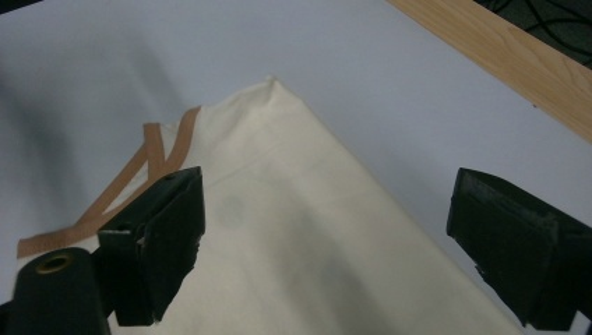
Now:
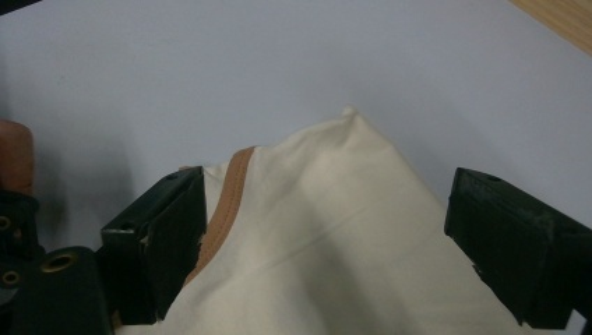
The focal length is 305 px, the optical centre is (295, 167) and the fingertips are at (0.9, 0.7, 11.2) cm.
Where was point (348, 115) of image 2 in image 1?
[269, 80]
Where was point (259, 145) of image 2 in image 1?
[203, 104]
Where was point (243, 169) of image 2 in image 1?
[192, 124]
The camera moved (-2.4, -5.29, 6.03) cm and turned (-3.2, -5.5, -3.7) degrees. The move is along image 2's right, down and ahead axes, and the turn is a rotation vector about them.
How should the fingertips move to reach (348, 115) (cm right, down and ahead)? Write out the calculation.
In image 1: (269, 80)
Lens distortion: small
With the camera's turn undone = (269, 80) rotated by (3.2, 5.5, 3.7) degrees = (304, 61)
Disparity in y = 61 − 115 = -54 px
Pixels from centre = 61 − 167 = -106 px
Depth = (focal length × move down − pixels from centre × move ahead) ÷ disparity = (305 × (-5.29) − (-106) × 6.03) ÷ (-54) = (-1613.45 − (-639.18)) ÷ (-54) = -974.27 ÷ (-54) = 18.0 cm
Right of the camera = (x − centre x) × depth ÷ focal length = (348 − 295) × 18.0 ÷ 305 = 3.1 cm
Down from the camera = (y − centre y) × depth ÷ focal length = (115 − 167) × 18.0 ÷ 305 = -3.1 cm
Offset = (right, down, depth) − fingertips = (3.1, -3.1, 18.0) − (0.9, 0.7, 11.2) = (2.2, -3.8, 6.8) cm
Between the fingers? no
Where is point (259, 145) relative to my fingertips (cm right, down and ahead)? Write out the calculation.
In image 1: (203, 104)
Lens distortion: small
With the camera's turn undone = (203, 104) rotated by (3.2, 5.5, 3.7) degrees = (238, 83)
Disparity in y = 83 − 145 = -62 px
Pixels from centre = 83 − 167 = -84 px
Depth = (focal length × move down − pixels from centre × move ahead) ÷ disparity = (305 × (-5.29) − (-84) × 6.03) ÷ (-62) = (-1613.45 − (-506.52)) ÷ (-62) = -1106.93 ÷ (-62) = 17.9 cm
Right of the camera = (x − centre x) × depth ÷ focal length = (259 − 295) × 17.9 ÷ 305 = -2.1 cm
Down from the camera = (y − centre y) × depth ÷ focal length = (145 − 167) × 17.9 ÷ 305 = -1.3 cm
Offset = (right, down, depth) − fingertips = (-2.1, -1.3, 17.9) − (0.9, 0.7, 11.2) = (-3.0, -2.0, 6.7) cm
Between the fingers? no
